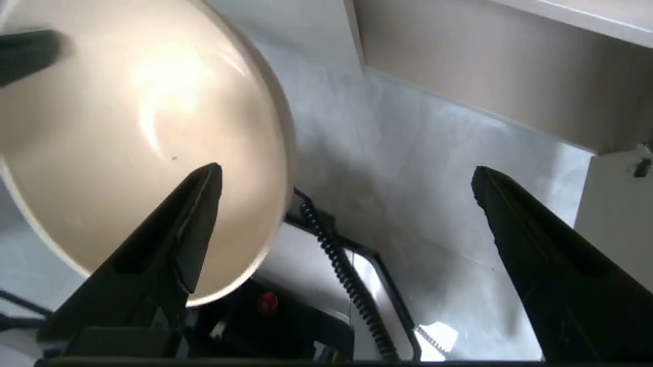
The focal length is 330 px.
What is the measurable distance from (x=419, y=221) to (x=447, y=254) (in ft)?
0.268

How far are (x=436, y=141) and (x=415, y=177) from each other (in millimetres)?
82

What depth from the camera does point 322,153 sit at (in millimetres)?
707

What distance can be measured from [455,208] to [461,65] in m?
0.269

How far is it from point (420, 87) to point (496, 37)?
0.432ft

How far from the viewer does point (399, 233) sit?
67.6cm

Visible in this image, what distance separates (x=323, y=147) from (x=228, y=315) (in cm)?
37.1

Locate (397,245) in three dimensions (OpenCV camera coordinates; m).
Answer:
(0.145, 0.126, 0.678)

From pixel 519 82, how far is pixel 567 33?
0.092 m

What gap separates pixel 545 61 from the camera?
50.1cm

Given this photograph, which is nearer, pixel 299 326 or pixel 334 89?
pixel 299 326

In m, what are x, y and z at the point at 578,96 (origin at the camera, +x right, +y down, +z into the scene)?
(0.373, -0.128, 0.493)

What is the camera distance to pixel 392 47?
0.547 metres

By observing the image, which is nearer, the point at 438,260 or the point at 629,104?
the point at 629,104

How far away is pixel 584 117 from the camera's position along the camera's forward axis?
0.492m

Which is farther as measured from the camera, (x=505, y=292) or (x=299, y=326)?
(x=505, y=292)

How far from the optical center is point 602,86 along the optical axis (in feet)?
1.589

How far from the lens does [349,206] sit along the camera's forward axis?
0.697 m

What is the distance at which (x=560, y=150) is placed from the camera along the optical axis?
2.015 feet

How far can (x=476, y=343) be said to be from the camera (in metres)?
0.647

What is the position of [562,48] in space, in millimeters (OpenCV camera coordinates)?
(352, -199, 494)
